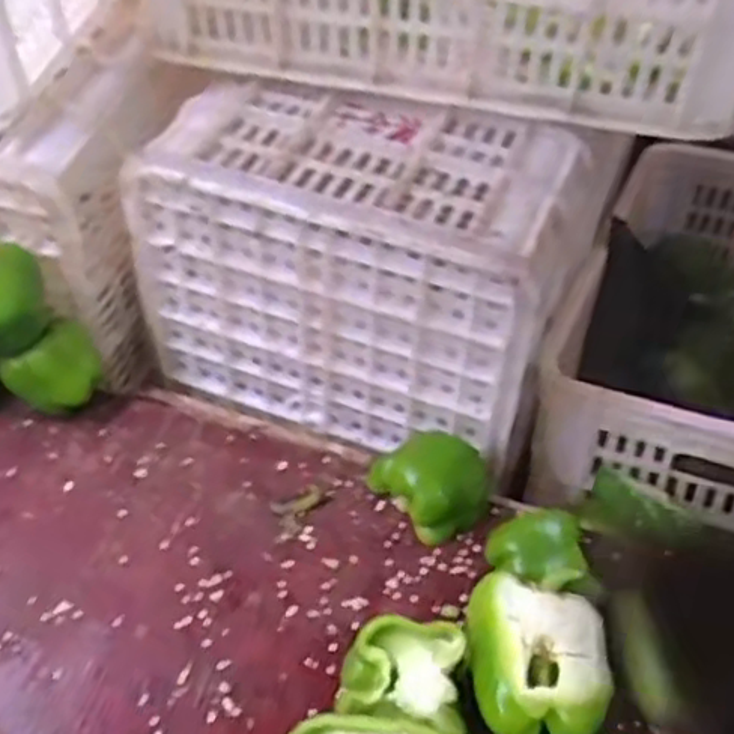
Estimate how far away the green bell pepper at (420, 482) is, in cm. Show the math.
Edge pixels: (399, 445), (476, 524)
True span ~ 8.8 cm
Span in pixels = sqrt((476 - 399)**2 + (524 - 445)**2) = 110 px
Focal length ~ 940 px
Depth = focal length * true span / span in pixels = 940 * 8.8 / 110 = 75.2 cm
